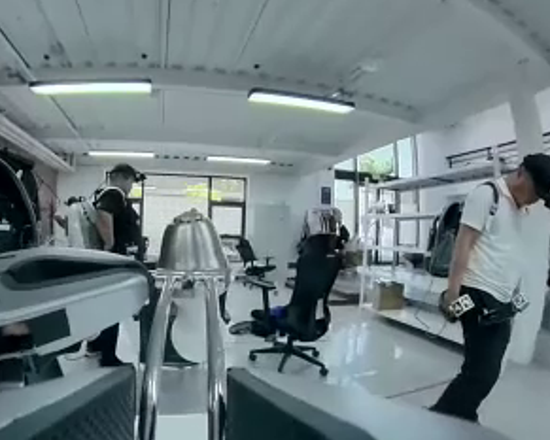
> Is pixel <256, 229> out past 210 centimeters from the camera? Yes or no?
Yes
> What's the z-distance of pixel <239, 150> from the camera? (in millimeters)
4777 millimeters, roughly.
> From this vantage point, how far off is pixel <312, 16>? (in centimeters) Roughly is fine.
Estimated at 224 centimeters.
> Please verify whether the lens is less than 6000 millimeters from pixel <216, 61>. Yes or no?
Yes
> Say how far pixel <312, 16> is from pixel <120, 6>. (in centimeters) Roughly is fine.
About 161 centimeters, straight-line.
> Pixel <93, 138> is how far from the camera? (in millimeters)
4082 millimeters, roughly.
